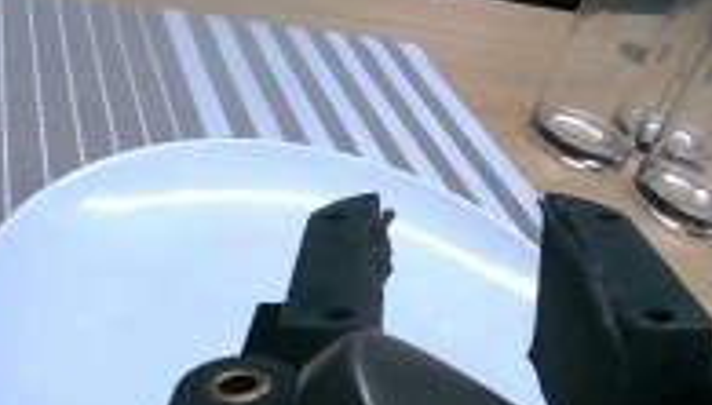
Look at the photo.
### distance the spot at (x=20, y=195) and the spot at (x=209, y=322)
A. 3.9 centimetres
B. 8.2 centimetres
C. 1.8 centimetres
B

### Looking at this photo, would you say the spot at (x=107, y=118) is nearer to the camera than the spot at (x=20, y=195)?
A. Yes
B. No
B

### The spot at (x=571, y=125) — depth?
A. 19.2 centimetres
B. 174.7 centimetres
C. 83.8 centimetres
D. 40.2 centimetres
D

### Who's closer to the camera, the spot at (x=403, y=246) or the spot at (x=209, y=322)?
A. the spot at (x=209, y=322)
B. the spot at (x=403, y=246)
A

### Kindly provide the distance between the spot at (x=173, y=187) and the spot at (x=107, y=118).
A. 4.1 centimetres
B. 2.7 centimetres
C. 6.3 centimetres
C

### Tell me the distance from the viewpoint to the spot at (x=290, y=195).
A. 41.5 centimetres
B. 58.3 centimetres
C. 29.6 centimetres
C

